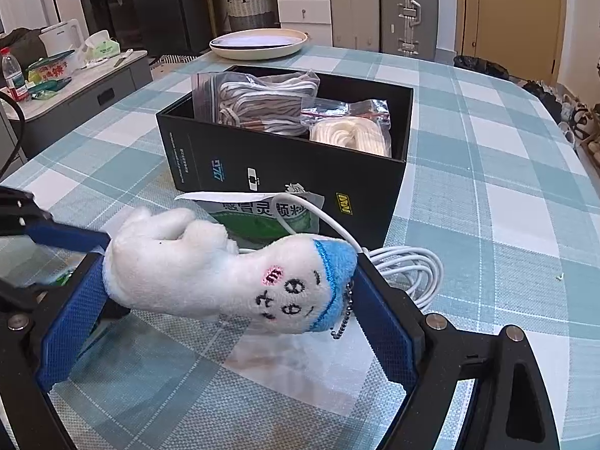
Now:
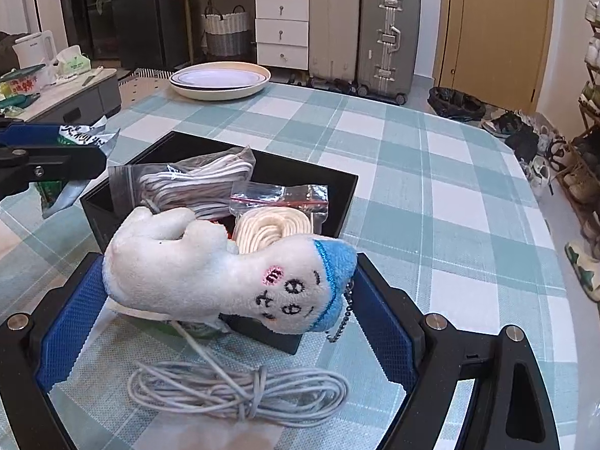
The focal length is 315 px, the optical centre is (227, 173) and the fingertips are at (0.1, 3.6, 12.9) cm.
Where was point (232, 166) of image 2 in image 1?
[300, 84]
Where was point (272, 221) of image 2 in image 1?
[344, 126]
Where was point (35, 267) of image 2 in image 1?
[95, 204]
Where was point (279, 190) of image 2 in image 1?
[344, 106]
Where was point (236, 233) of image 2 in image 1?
[314, 137]
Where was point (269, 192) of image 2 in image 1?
[335, 107]
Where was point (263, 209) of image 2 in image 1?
[333, 119]
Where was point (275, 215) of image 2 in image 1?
[346, 121]
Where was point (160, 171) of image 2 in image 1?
[239, 80]
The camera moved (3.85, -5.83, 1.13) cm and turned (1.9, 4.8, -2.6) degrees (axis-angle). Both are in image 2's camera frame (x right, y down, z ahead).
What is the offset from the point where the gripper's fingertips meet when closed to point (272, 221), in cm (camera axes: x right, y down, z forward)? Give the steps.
Match in image 1: (344, 126)
Lens distortion: small
Without the rotation = (344, 126) rotated by (-1.9, -4.8, 2.6) degrees = (316, 142)
Disparity in y = 142 - 221 = -79 px
Pixels from centre = 142 - 173 = -31 px
Depth = (focal length · move down - pixels from centre · move ahead) / disparity = (315 · (-5.83) - (-31) · 1.13) / (-79) = (-1836.45 - (-35.03)) / (-79) = -1801.42 / (-79) = 22.8 cm
Right of the camera = (x - centre x) · depth / focal length = (272 - 227) · 22.8 / 315 = 3.3 cm
Down from the camera = (y - centre y) · depth / focal length = (221 - 173) · 22.8 / 315 = 3.5 cm
From the fingertips = (right, down, depth) - fingertips = (3.3, 3.5, 22.8) - (0.1, 3.6, 12.9) = (3.2, -0.1, 9.9) cm
Would closing now pinch that exact spot? no
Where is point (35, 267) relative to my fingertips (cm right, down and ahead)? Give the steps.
Match in image 1: (95, 204)
Lens distortion: too large to triangulate
Depth by eye ≈ 24.9 cm
Right of the camera ≈ -18.2 cm
Down from the camera ≈ 8.9 cm
From the fingertips = (right, down, depth) - fingertips = (-18.2, 8.9, 24.9) - (0.1, 3.6, 12.9) = (-18.3, 5.3, 12.0) cm
Would closing now pinch that exact spot? no
